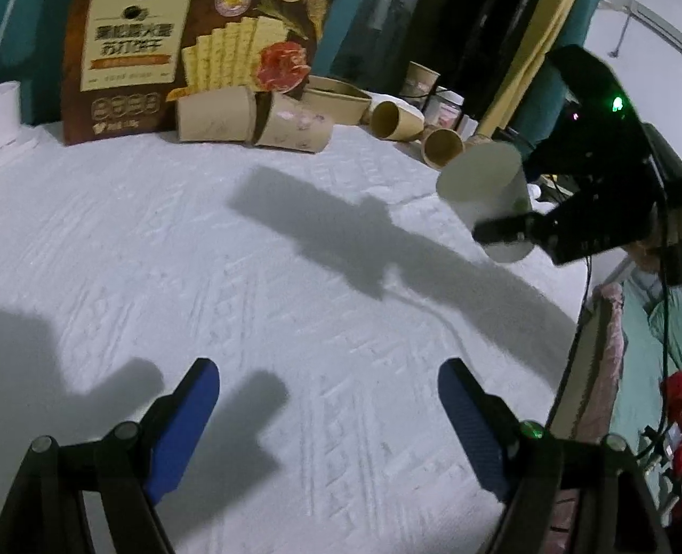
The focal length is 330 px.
Estimate depth: the cracker box seen at (193, 39). Answer in millimetres.
268
distance from camera to the spot at pixel (179, 505) in millimetres?
106
Depth reading at the cup seen at (486, 188) in millimetres?
213
Can you tell me whether the spot at pixel (129, 216) or the spot at pixel (419, 15) is closer to the camera?
spot at pixel (129, 216)
How far does the camera sit from the spot at pixel (320, 277) in millimetres?
245
Give me the depth of the spot at pixel (529, 43). Answer in millimetres.
757
Can you tell me which is farther away, the spot at pixel (585, 147) or the spot at pixel (395, 462)?
spot at pixel (585, 147)
Find the distance between the cracker box seen at (193, 39) and the cup seen at (486, 188). Answer in millimetres.
341
